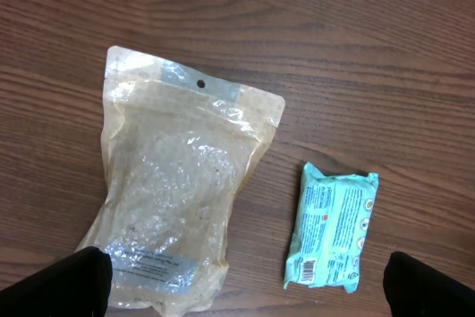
From the current fingertip position, the small barcode is reached by moving 6.4 cm to the right, 15.5 cm down and 13.9 cm forward.
Looking down the gripper's axis, the fingertips are behind the teal packet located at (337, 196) by 16.3 cm.
The depth of the tan pouch is 25.0 cm.
Taken left-right from the claw, the teal packet is located 8.9 cm to the right.
